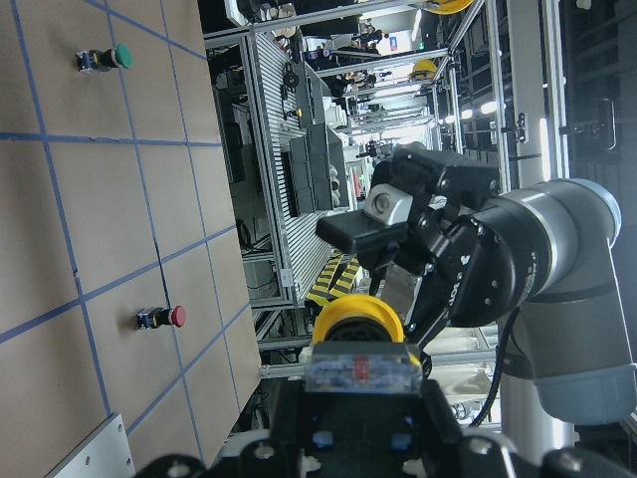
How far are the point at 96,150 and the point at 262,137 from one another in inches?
41.40

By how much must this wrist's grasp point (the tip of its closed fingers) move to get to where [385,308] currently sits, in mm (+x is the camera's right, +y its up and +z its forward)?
(16, 28, 43)

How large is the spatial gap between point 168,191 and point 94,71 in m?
0.290

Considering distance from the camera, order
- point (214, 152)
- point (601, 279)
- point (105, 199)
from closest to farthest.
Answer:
1. point (601, 279)
2. point (105, 199)
3. point (214, 152)

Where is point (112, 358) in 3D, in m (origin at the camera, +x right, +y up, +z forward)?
(-0.344, -0.198, 0.754)

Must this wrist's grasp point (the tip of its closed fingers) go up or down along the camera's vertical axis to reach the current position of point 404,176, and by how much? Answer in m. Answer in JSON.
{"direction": "up", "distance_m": 0.093}

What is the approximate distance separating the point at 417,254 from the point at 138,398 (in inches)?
28.40

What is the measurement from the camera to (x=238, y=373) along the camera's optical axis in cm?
127.2

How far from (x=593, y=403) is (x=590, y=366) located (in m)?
0.030

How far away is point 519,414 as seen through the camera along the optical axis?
1.544ft

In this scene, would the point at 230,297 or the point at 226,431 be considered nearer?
the point at 226,431

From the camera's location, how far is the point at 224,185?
4.307 ft

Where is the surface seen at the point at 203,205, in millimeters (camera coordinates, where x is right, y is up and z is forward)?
(-301, 82, 1160)

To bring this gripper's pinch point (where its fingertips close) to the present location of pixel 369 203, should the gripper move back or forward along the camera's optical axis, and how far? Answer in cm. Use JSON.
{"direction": "forward", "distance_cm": 10.0}

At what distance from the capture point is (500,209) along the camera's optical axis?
0.295 metres

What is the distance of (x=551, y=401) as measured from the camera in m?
0.380

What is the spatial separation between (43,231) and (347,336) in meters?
0.599

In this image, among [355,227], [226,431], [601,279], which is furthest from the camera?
[226,431]

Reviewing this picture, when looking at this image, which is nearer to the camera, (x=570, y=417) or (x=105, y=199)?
(x=570, y=417)

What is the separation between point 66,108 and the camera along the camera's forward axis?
70.8cm

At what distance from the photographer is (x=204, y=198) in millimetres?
1171

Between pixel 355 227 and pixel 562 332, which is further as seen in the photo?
pixel 562 332

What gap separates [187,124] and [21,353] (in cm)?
69.5

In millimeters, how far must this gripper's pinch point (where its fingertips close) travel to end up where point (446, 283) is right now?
124

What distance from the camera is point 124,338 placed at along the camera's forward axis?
790 mm

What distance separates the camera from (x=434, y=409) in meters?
0.134

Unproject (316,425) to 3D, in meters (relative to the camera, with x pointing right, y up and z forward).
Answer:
(-0.002, -0.059, 0.144)
